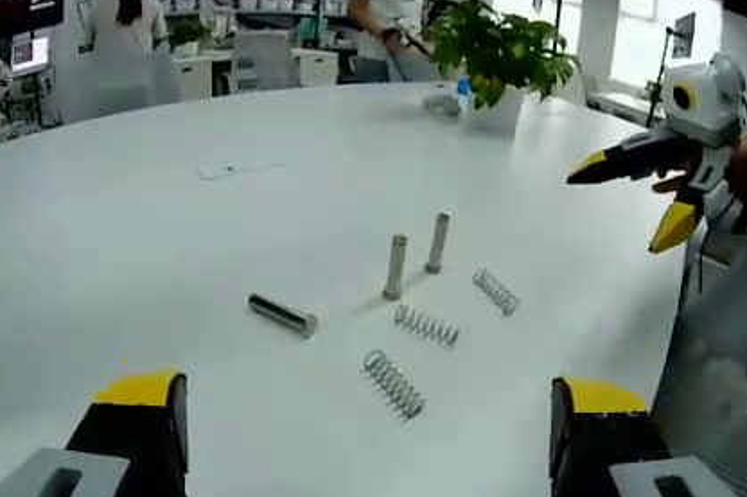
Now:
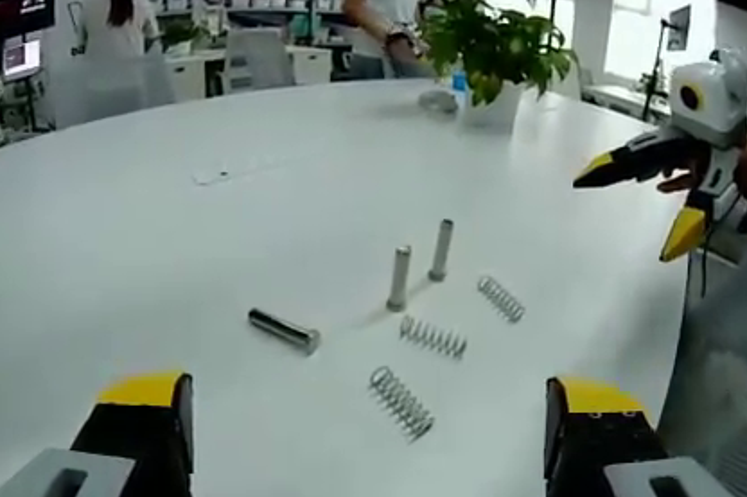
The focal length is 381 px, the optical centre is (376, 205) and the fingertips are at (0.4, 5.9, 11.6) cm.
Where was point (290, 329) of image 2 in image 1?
[289, 314]
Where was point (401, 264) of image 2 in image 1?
[397, 255]
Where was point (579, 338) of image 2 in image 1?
[573, 334]
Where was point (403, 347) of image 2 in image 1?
[397, 333]
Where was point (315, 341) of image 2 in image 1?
[312, 326]
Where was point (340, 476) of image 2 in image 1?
[333, 455]
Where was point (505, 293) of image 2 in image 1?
[500, 286]
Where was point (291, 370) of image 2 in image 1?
[289, 353]
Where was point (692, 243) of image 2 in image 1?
[683, 237]
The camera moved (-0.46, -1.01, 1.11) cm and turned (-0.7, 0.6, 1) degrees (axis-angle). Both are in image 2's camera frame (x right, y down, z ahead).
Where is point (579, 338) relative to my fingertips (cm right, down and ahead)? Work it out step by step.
Match in image 1: (573, 334)
Lens distortion: too large to triangulate
Estimated depth: about 28.0 cm
Right of the camera: about 17.4 cm
Down from the camera: about 11.4 cm
Offset = (right, down, depth) - fingertips = (17.4, 11.4, 28.0) - (0.4, 5.9, 11.6) = (17.0, 5.5, 16.4) cm
Between the fingers? no
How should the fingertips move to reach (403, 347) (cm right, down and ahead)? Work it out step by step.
Match in image 1: (397, 333)
Lens distortion: small
Corrected for the turn = (397, 333) rotated by (0.7, -0.6, -1) degrees = (395, 327)
Disparity in y = 327 - 347 = -20 px
Pixels from centre = 327 - 205 = 122 px
Depth = (focal length * move down - pixels from centre * move ahead) / disparity = (381 * (-1.01) - 122 * 1.11) / (-20) = (-384.81 - 135.42) / (-20) = -520.23 / (-20) = 26.0 cm
Right of the camera: about 1.9 cm
Down from the camera: about 10.2 cm
Offset = (right, down, depth) - fingertips = (1.9, 10.2, 26.0) - (0.4, 5.9, 11.6) = (1.5, 4.3, 14.4) cm
Between the fingers? no
